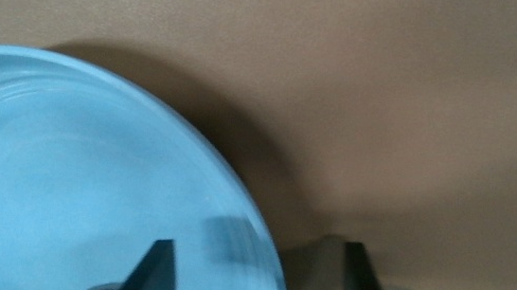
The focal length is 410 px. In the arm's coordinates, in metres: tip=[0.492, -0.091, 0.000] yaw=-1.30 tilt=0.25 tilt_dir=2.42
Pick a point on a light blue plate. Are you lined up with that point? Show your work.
Light blue plate: pixel (73, 206)
Where the gripper would land: (261, 260)
Error right in the image: about -0.085 m
Error up in the image: about 0.016 m
Image right, in the arm's axes = (cos(yaw), sin(yaw)) = (cos(-1.30), sin(-1.30)) = (0.267, -0.964)
Image up, in the arm's axes = (-sin(yaw), cos(yaw)) = (0.964, 0.267)
Move = error right * image right + error up * image up = -0.085 * (0.267, -0.964) + 0.016 * (0.964, 0.267) = (-0.007, 0.086) m
New position = tip + move = (0.492, -0.091) + (-0.007, 0.086) = (0.485, -0.005) m
Distance to move = sqrt((-0.007)^2 + 0.086^2) = 0.086 m
Lined up (within 0.02 m)? 0.086 >= 0.02, so no
